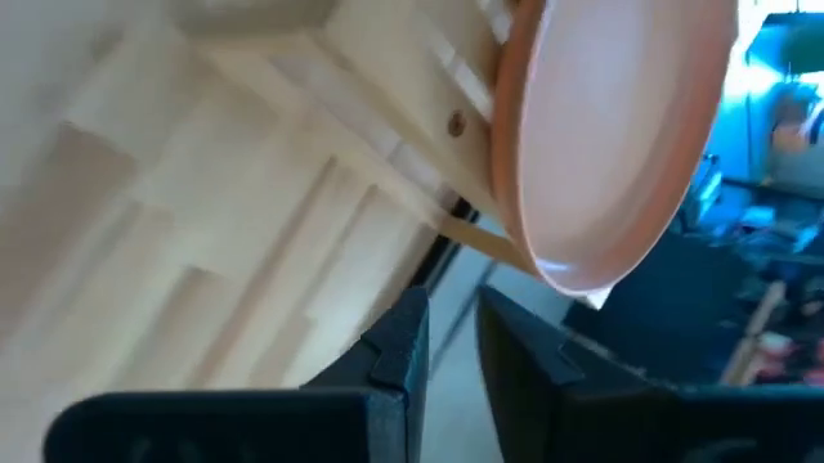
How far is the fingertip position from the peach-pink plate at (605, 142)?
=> 0.152 meters
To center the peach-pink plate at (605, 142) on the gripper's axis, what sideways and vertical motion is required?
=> 0.086 meters to the right; 0.024 meters up
